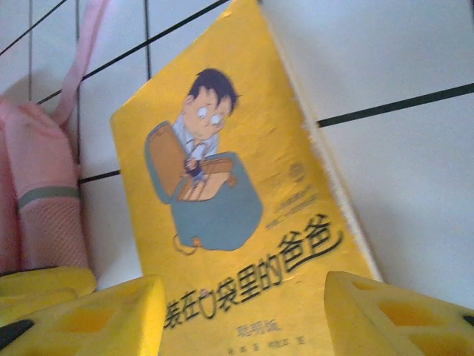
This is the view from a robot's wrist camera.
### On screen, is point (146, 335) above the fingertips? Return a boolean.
False

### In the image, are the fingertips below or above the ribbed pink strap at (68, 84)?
Below

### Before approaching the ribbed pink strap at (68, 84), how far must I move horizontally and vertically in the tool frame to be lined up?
Left by 0.172 m; up by 0.029 m

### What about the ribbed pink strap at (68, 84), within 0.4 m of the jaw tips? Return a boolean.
True

